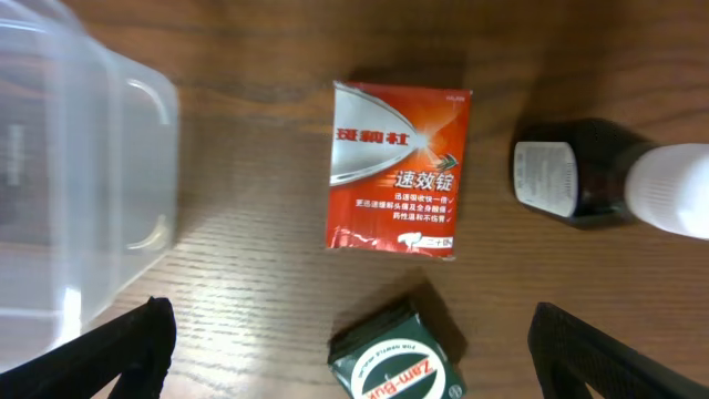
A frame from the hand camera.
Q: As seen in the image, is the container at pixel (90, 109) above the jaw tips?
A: yes
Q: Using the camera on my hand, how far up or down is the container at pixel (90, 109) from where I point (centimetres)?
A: 3.2 centimeters up
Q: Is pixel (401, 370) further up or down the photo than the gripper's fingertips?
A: down
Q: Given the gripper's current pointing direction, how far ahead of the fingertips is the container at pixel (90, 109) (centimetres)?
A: 13.7 centimeters
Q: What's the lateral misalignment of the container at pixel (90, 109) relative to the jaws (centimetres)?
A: 15.3 centimeters to the left
